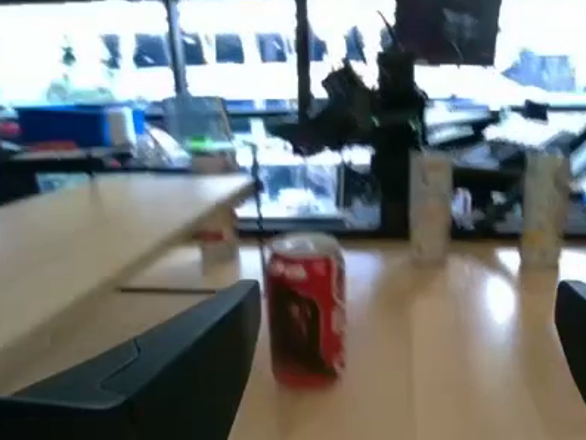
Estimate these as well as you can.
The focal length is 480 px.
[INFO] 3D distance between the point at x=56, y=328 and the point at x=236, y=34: 3489 mm.
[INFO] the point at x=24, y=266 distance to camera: 317 mm.
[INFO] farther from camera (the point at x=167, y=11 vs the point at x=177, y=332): The point at x=167, y=11.
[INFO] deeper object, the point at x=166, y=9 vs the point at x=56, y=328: The point at x=166, y=9.
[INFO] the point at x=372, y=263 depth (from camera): 664 mm.
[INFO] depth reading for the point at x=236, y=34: 3449 mm.
